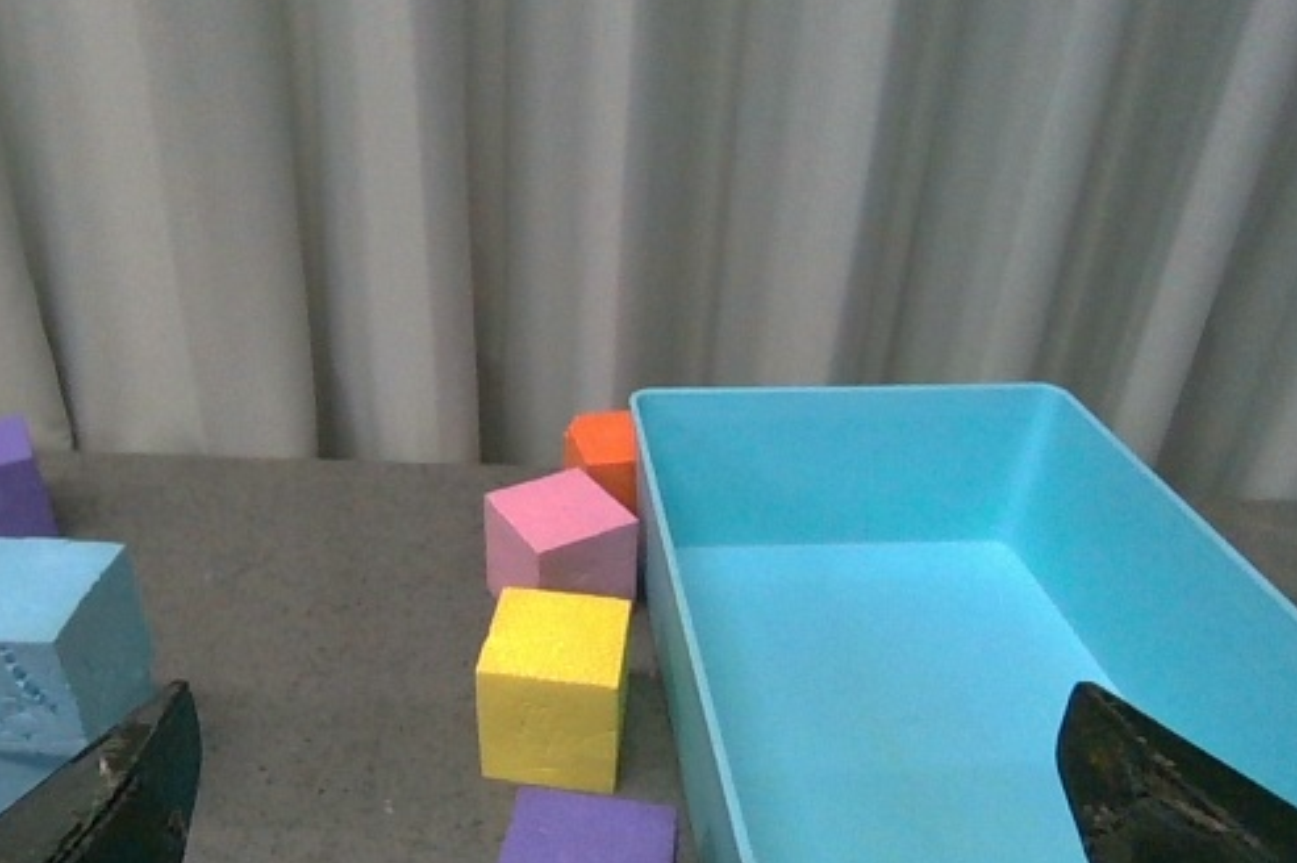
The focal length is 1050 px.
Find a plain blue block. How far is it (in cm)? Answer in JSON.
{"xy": [32, 645], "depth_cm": 37.0}
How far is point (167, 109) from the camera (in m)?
0.580
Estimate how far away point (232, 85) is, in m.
0.584
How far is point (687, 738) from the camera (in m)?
0.414
